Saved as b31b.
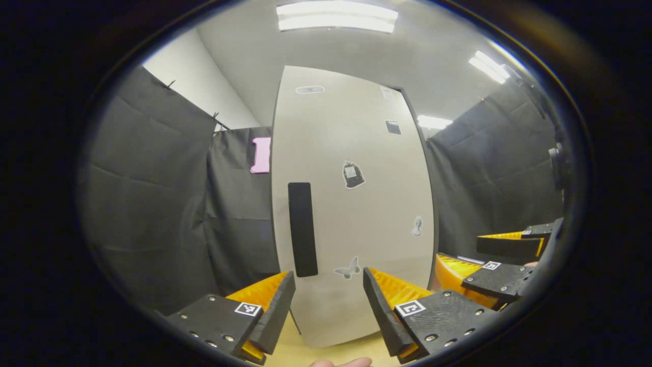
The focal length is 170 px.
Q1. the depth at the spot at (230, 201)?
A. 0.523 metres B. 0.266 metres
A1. B

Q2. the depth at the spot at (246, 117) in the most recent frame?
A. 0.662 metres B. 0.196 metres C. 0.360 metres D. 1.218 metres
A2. A

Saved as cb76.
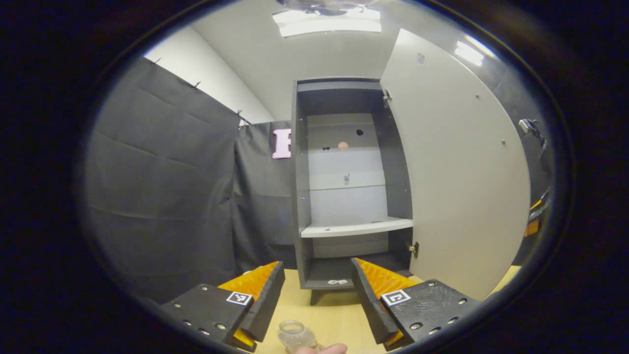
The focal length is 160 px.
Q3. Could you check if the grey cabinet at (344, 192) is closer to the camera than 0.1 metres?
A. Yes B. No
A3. B

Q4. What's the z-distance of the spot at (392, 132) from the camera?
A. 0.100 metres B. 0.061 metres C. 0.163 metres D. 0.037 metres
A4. C

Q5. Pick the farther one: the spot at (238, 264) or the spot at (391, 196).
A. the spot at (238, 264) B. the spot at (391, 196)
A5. A

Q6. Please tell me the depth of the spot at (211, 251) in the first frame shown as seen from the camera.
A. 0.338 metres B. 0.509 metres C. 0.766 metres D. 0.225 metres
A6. D

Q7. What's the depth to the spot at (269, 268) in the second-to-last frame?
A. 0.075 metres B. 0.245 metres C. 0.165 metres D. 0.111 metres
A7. B

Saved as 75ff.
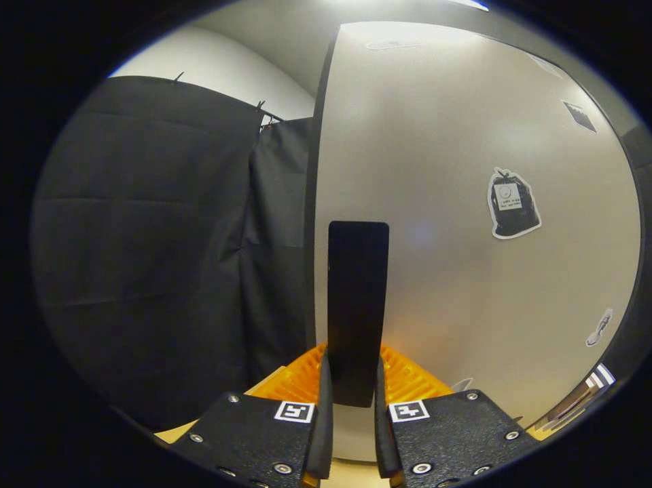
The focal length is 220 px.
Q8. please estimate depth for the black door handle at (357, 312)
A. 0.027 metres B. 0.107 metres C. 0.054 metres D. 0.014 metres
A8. B

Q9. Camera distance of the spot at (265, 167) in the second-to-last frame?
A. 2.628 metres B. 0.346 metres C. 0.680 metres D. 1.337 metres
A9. B

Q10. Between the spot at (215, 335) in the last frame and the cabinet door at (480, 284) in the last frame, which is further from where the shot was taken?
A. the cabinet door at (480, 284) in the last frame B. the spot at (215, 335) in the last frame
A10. B

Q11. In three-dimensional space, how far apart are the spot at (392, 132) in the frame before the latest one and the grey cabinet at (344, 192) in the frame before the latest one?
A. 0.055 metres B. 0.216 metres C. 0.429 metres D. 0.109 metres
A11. D

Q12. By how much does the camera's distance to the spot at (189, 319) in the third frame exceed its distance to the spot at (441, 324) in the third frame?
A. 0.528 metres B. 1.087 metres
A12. A

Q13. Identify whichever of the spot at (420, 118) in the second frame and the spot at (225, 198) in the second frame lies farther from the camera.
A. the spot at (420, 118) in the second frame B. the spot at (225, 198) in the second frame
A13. B

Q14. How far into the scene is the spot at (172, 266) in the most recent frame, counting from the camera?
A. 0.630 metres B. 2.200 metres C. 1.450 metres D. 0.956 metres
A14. A

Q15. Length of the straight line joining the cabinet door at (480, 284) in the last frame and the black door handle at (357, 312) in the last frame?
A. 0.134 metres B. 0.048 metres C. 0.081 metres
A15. C

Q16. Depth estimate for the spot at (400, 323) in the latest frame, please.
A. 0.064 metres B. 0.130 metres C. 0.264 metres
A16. B

